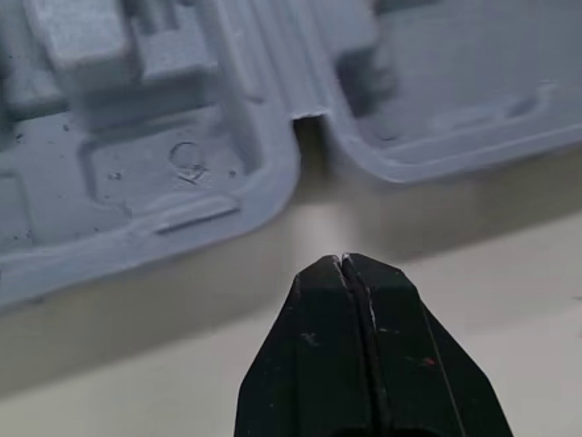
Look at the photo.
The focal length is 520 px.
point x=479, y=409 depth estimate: 2.4 in.
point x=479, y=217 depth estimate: 5.2 in.
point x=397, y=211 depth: 5.0 in.
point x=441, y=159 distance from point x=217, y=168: 2.1 in.
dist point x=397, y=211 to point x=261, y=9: 2.3 in.
